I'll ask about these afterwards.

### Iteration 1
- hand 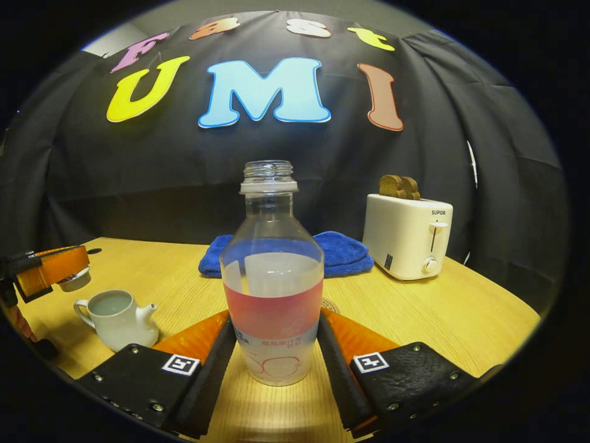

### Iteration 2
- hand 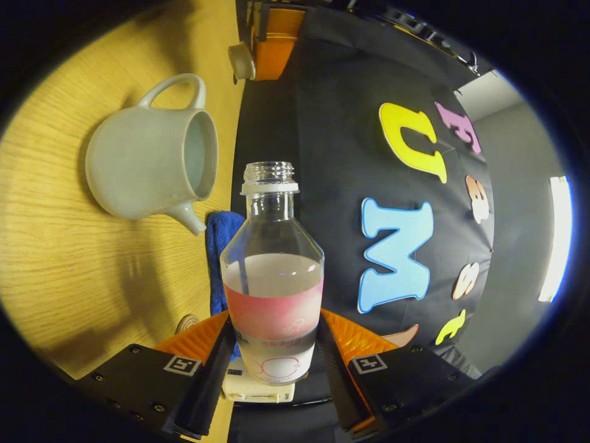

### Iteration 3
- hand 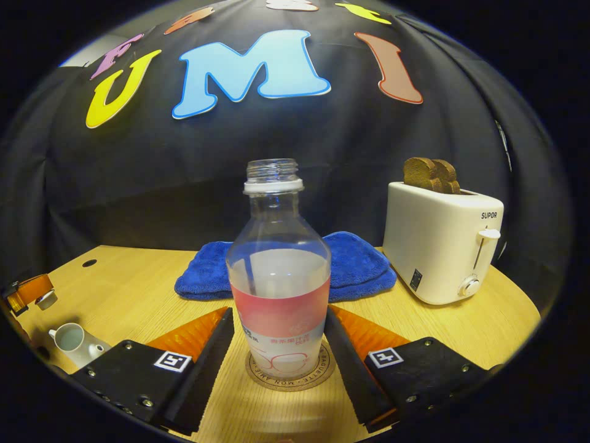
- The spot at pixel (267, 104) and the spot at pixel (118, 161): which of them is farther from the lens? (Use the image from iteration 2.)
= spot at pixel (267, 104)
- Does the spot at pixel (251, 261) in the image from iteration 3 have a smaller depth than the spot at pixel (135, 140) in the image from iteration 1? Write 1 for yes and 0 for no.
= 1
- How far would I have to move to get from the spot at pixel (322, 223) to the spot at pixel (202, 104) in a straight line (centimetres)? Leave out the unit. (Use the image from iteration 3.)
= 40.3
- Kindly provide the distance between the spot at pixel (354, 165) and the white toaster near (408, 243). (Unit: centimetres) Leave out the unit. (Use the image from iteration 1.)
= 29.9
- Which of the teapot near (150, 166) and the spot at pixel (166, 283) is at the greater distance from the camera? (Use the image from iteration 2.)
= spot at pixel (166, 283)
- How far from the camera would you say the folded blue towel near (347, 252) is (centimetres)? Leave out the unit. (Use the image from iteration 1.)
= 37.2
